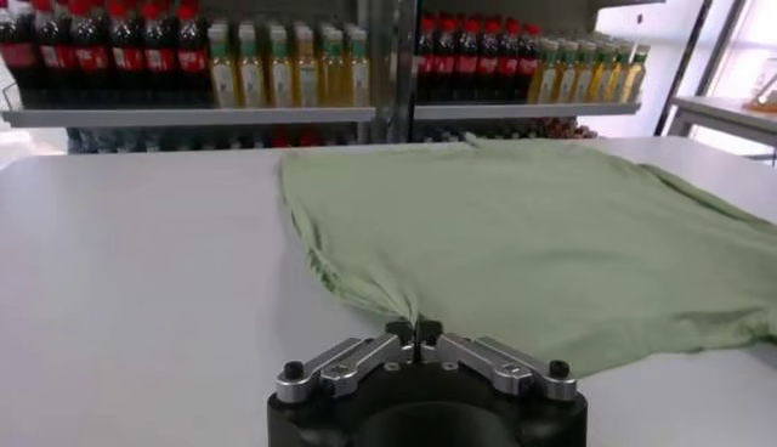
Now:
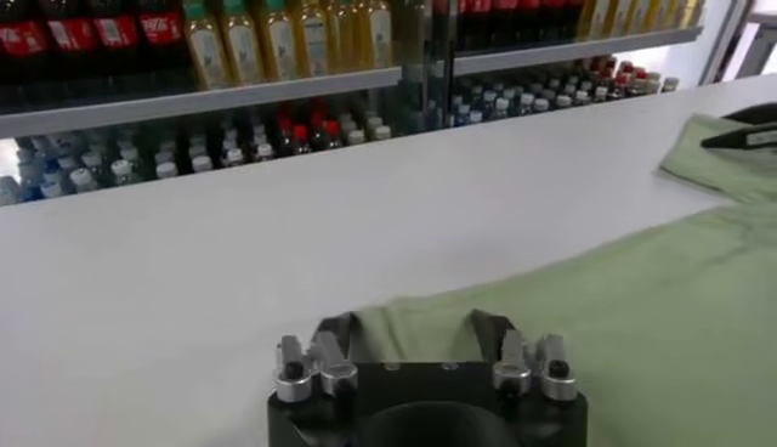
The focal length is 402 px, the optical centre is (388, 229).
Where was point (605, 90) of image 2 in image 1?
hidden
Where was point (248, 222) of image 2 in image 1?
[212, 175]
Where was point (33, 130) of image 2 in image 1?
[84, 123]
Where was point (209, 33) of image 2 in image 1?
[226, 67]
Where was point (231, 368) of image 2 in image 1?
[179, 227]
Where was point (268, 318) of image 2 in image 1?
[206, 213]
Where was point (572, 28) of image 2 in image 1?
[523, 93]
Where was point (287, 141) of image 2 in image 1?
hidden
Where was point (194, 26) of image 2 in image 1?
[217, 60]
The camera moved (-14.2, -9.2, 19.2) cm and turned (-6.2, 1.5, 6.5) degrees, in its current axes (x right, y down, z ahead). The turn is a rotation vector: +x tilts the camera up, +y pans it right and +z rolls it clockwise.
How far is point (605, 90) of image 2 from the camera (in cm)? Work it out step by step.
In image 1: hidden, so can't triangulate
Estimated depth ≈ 118.8 cm
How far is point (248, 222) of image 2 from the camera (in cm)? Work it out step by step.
In image 1: (212, 175)
Lens distortion: small
With the camera's turn undone = (212, 175) rotated by (6.2, -1.5, -6.5) degrees = (188, 151)
Parallax in y = 151 - 222 = -71 px
Pixels from centre = 151 - 229 = -78 px
Depth = (focal length × move down - pixels from centre × move ahead) / parallax = (402 × (-9.2) - (-78) × 19.2) / (-71) = (-3698.4 - (-1497.6)) / (-71) = -2200.8 / (-71) = 31.0 cm
